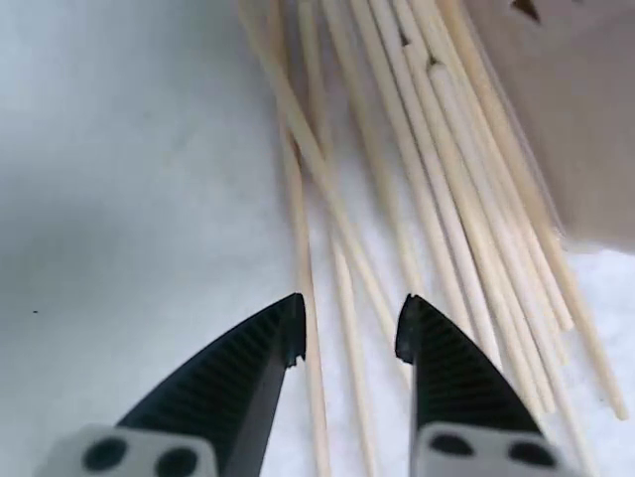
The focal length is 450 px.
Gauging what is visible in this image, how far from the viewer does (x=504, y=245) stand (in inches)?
6.18

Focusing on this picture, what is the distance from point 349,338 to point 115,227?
8.6cm

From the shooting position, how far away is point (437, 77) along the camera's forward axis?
5.81 inches

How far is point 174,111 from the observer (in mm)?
143

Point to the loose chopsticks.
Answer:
[438,199]

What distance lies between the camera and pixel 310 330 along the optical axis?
0.509 ft

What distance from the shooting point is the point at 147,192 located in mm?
144

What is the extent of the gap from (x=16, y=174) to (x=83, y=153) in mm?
22

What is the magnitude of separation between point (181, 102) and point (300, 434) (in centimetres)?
12.0

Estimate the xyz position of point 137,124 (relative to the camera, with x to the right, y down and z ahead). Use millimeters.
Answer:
(-60, -36, 142)

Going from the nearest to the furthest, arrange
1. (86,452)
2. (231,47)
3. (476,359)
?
1. (86,452)
2. (476,359)
3. (231,47)

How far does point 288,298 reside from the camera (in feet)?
0.416

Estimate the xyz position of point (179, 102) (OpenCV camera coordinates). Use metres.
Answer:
(-0.047, -0.043, 0.143)

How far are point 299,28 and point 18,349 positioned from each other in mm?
138

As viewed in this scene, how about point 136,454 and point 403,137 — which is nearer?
point 136,454

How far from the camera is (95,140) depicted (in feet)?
0.464

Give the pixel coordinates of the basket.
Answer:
(584, 119)

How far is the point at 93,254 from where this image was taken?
0.476 ft

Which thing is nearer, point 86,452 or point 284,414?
point 86,452
